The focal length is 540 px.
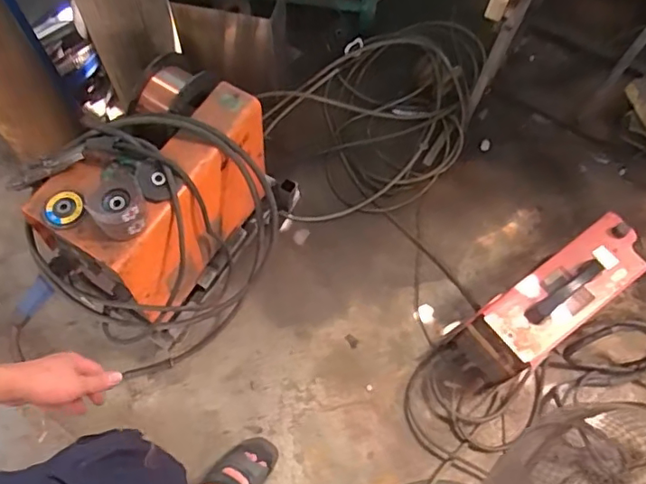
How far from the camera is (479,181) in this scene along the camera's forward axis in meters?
1.698

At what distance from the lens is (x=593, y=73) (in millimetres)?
1836

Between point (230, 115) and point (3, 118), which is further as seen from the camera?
point (3, 118)

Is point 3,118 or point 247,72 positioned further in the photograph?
point 247,72

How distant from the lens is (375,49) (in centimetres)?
183.3

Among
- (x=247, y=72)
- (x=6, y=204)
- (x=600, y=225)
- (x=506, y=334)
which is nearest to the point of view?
(x=506, y=334)

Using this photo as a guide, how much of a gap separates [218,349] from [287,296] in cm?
23.8

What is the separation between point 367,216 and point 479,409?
1.994ft

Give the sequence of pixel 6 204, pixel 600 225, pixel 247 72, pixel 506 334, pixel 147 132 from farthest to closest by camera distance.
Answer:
pixel 247 72
pixel 6 204
pixel 600 225
pixel 506 334
pixel 147 132

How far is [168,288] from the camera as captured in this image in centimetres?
121.5

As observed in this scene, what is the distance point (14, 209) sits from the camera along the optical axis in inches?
62.65

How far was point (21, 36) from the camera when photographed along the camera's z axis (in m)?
1.402

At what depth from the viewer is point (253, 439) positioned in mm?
1334

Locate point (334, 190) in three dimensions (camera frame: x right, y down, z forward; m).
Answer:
(0.030, -0.156, 1.643)

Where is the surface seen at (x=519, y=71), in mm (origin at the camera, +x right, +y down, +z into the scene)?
(653, -575, 1932)

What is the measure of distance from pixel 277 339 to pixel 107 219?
0.637 meters

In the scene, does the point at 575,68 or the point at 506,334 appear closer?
the point at 506,334

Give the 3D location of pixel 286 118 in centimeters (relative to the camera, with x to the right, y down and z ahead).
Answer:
(-11.8, -38.6, 169.5)

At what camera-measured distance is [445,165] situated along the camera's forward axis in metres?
1.701

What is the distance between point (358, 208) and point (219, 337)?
21.97 inches

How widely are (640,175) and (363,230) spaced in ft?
2.807

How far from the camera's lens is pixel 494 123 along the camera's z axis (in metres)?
1.796

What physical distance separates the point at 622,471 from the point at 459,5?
1.417 m
